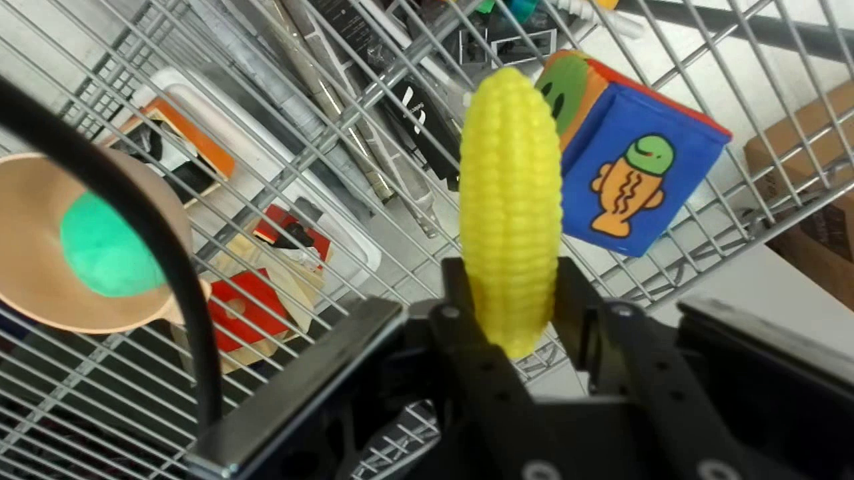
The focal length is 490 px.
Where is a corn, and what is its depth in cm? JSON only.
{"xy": [510, 201], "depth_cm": 14.9}
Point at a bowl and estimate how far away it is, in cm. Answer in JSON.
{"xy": [30, 214], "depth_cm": 28.1}
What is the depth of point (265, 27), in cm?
78.7
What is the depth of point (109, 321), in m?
0.292
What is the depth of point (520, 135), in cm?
14.6
